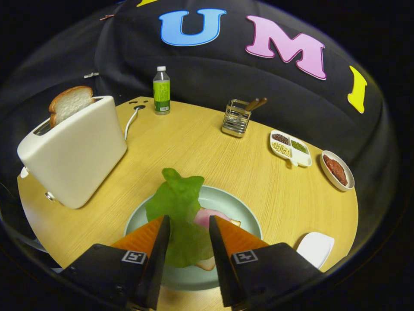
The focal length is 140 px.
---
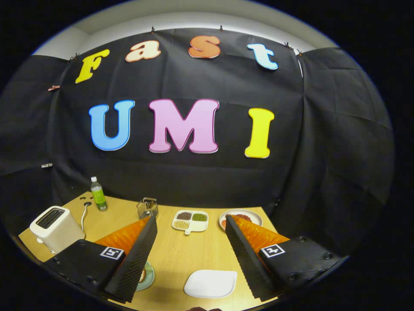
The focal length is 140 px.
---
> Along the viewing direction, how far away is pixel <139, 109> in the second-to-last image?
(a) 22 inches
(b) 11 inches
(a)
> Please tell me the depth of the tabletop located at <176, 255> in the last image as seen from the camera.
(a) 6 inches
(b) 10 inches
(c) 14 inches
(c)
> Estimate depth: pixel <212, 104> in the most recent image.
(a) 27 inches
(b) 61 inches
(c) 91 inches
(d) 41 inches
(a)
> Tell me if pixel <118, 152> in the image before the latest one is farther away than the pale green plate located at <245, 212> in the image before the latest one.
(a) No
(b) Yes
(b)
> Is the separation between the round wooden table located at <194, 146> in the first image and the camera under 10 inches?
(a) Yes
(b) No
(b)
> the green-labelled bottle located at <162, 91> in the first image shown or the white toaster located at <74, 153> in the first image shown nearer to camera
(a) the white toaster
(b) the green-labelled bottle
(a)
